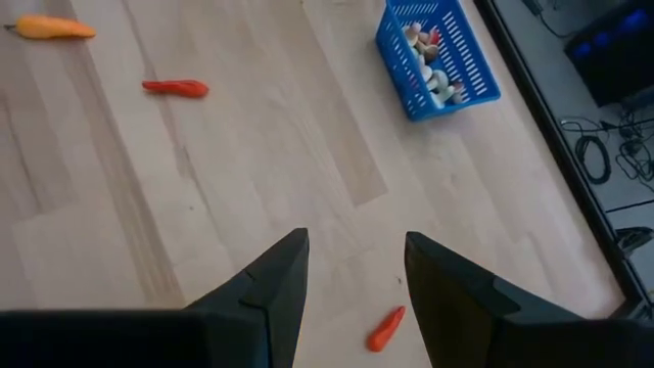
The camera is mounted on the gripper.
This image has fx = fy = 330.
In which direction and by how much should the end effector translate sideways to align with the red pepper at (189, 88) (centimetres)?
Approximately 14.7cm left.

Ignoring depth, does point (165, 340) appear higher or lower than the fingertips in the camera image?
Point (165, 340) is lower in the camera image.

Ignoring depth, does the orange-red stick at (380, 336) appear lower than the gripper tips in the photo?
Yes.

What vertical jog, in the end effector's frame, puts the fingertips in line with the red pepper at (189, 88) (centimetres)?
You'd move 3.1cm up.

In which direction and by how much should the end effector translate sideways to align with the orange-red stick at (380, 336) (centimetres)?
Approximately 4.0cm right.

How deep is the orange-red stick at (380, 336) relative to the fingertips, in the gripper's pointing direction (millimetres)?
Still 156mm.

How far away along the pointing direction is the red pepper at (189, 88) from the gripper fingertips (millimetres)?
About 238mm.

